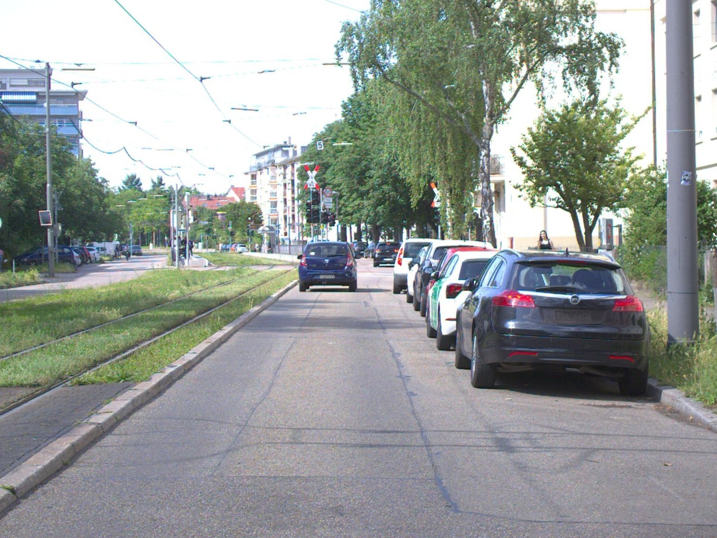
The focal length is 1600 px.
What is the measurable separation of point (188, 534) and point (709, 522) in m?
2.94

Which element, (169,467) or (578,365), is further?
(578,365)

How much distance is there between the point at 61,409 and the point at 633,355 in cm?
586

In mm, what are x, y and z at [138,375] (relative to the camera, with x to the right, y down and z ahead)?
(-2253, 1080, 16310)

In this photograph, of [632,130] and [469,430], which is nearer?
[469,430]

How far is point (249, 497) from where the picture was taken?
9548 mm

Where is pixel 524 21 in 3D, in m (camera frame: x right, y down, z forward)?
(4.45, -6.60, 42.93)

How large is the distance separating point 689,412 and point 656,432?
200 cm

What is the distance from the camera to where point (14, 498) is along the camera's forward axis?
29.7 feet

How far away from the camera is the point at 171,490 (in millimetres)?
9792

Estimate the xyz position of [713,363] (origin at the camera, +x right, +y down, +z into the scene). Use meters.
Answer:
(3.65, 0.97, 16.56)

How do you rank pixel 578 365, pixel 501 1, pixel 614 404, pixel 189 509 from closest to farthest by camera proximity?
1. pixel 189 509
2. pixel 614 404
3. pixel 578 365
4. pixel 501 1

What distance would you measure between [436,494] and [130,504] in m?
1.88

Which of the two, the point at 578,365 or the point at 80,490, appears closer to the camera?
the point at 80,490

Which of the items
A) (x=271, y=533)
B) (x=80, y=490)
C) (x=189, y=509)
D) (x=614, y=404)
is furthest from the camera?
(x=614, y=404)

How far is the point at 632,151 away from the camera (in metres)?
68.7

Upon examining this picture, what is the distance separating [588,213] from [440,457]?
58.3 m

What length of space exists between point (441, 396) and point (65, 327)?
11.3 metres

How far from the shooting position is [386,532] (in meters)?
8.57

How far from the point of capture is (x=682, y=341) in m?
19.5

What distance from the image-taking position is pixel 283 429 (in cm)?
1266

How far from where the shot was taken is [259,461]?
36.0 feet

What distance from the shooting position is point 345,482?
1014cm
